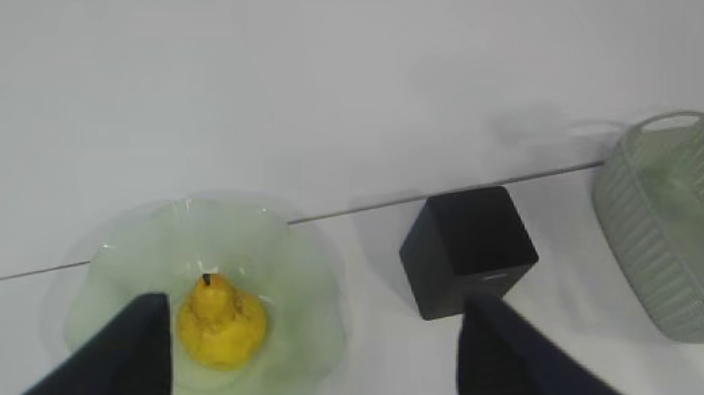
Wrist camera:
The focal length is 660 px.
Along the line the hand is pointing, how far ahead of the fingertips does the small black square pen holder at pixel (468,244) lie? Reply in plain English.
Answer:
Something like 15.0in.
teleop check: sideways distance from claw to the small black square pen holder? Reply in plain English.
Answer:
Just about 5.1in right.
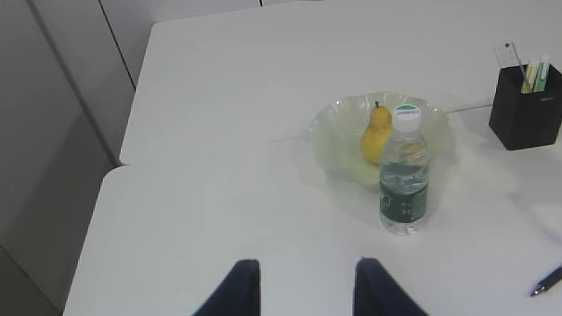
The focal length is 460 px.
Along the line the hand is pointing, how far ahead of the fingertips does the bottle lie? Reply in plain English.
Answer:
Something like 15.6in.
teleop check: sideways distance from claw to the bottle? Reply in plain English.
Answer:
Just about 4.7in right.
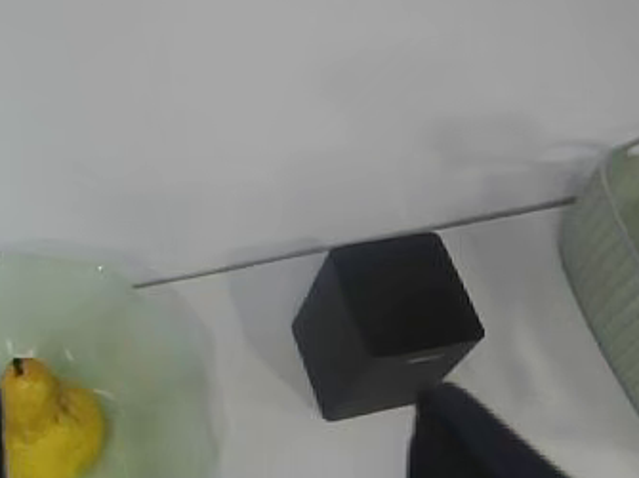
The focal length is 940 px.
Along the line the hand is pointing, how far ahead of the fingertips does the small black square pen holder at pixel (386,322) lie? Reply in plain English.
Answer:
Something like 14.9in.
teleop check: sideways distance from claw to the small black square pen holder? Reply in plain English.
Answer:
Just about 4.3in right.
